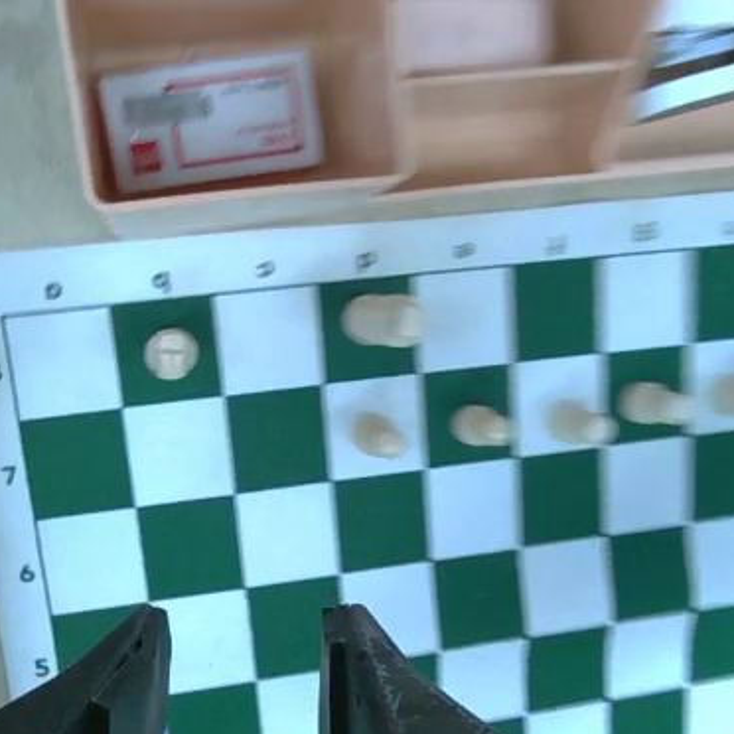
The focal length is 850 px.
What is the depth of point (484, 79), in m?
0.247
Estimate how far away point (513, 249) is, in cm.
31.5
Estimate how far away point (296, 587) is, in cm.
32.8
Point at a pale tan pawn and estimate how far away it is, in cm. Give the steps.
Location: (652, 405)
Endpoints: (620, 402), (690, 406)
Size in the image = √((690 − 620)² + (406 − 402)²) = 70 px
Actual size ≈ 2.7 cm
Depth = focal length × actual size ÷ size in the image = 850 × 2.7 ÷ 70 = 32.8 cm
